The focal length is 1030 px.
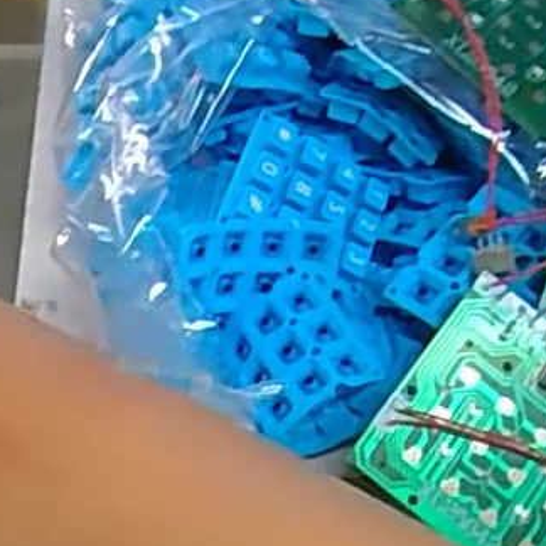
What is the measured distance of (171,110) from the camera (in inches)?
14.72

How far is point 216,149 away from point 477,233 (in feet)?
0.42

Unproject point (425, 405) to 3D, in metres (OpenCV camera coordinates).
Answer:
(0.046, 0.040, 0.309)

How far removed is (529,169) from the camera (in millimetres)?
354

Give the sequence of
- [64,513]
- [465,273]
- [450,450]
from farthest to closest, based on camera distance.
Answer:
[465,273], [450,450], [64,513]

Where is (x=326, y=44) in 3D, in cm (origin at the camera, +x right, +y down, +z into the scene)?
(2.1, -8.9, 39.9)

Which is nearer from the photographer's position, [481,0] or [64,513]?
[64,513]

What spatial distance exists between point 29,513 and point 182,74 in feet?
0.68

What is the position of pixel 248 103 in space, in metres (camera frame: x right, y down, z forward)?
(-0.010, -0.066, 0.400)

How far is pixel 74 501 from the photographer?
0.670 ft

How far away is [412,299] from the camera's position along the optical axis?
0.34 m

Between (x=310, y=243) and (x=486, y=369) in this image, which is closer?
(x=486, y=369)

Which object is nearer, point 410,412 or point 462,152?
point 410,412

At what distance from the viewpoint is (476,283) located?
32.2 cm

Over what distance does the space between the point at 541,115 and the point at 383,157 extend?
63 mm

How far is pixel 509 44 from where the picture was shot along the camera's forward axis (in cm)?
35.8

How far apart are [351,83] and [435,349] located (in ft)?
0.42

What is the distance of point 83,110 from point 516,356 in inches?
7.68

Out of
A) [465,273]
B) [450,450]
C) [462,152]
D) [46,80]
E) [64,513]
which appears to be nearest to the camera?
[64,513]

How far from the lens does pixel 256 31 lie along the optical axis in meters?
0.39

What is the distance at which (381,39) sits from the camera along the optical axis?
0.36 metres

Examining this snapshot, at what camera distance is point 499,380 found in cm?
31.7

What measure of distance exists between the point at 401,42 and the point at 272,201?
0.07 m
